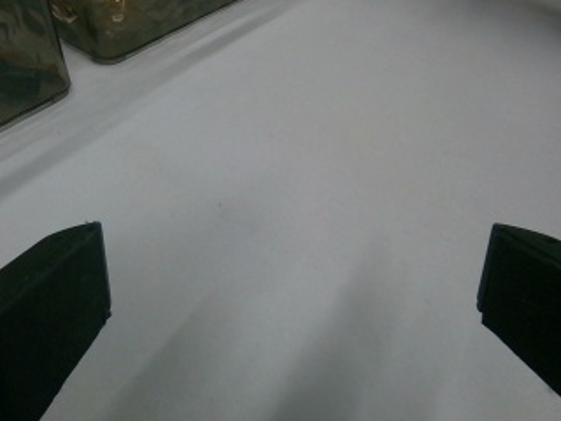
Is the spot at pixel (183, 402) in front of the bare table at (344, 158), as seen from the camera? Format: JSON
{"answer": true}
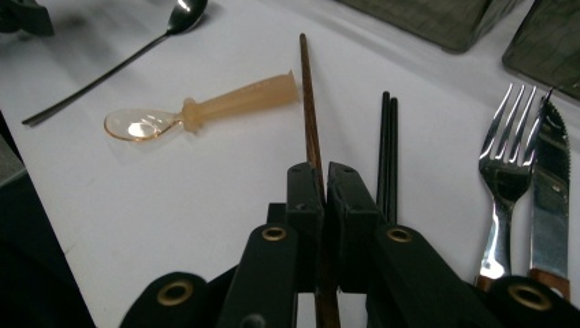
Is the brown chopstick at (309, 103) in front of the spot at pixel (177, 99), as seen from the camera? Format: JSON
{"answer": true}
